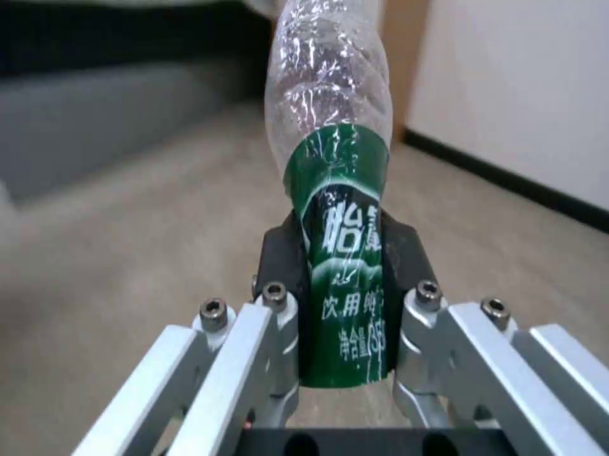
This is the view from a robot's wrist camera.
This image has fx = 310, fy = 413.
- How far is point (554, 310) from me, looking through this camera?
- about 64.2 cm
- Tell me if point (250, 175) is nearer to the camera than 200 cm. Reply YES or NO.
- YES
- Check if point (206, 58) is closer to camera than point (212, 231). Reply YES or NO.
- NO
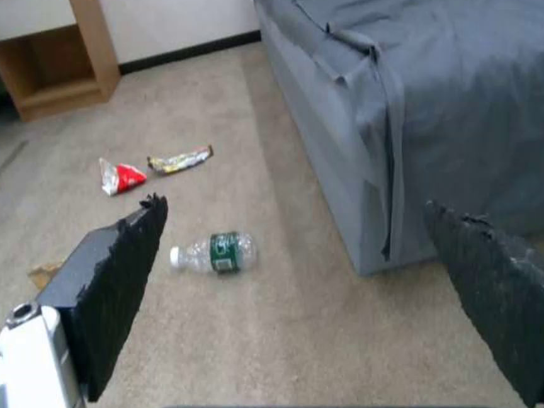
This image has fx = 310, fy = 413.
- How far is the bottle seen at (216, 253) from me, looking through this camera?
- about 61.2 cm
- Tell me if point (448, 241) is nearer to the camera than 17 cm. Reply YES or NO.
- YES
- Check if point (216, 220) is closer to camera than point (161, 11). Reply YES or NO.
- YES
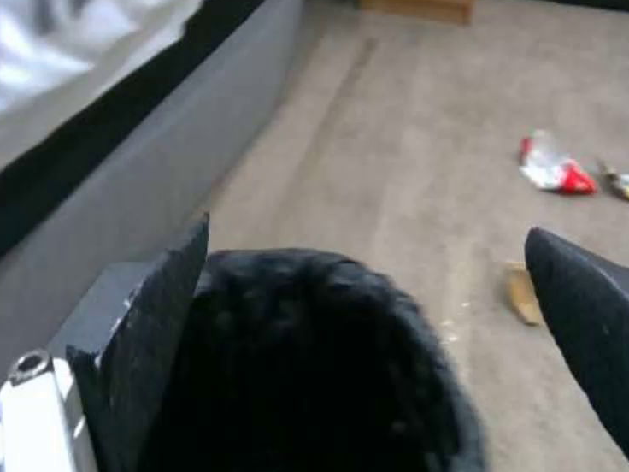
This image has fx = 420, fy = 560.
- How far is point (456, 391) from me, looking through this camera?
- about 26.8 cm
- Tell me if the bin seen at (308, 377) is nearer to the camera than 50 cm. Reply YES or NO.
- YES
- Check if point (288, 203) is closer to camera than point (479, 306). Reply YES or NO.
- NO
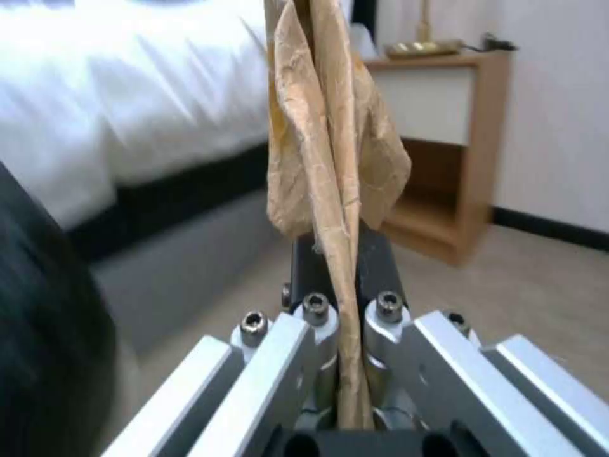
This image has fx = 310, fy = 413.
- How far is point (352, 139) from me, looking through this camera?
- about 11.3 cm
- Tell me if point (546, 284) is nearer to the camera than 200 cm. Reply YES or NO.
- YES
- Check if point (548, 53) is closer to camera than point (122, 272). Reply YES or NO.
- NO
